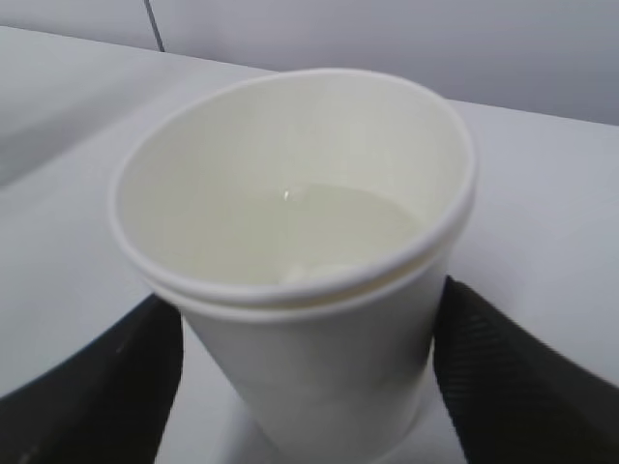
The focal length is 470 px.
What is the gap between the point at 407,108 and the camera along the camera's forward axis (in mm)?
113

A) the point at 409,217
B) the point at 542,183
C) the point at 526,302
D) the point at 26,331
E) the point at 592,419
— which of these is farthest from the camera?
the point at 542,183

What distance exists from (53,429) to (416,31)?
294 millimetres

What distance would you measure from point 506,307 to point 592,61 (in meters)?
0.173

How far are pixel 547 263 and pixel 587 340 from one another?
34 millimetres

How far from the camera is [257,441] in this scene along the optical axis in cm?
14.2

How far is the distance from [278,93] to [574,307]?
0.399ft

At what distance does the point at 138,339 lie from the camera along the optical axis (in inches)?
3.69

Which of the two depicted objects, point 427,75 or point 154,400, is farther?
point 427,75

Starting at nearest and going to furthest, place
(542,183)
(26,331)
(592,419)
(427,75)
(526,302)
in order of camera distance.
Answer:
(592,419)
(526,302)
(26,331)
(542,183)
(427,75)

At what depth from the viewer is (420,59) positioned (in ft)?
1.019

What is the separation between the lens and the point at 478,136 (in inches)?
9.78

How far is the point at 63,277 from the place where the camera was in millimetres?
210

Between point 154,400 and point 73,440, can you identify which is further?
point 154,400

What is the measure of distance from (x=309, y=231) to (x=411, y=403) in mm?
58

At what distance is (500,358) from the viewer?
88 millimetres

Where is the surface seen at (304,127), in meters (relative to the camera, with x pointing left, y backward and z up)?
(0.002, -0.133, 0.024)

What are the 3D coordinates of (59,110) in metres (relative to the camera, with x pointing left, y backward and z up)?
(0.184, -0.349, 0.076)

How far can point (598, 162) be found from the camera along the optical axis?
21.9 cm

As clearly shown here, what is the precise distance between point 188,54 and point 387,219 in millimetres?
337

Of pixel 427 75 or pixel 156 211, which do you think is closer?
pixel 156 211

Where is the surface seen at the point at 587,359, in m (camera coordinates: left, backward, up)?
(-0.085, -0.147, -0.044)

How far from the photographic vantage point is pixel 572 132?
23.9 centimetres
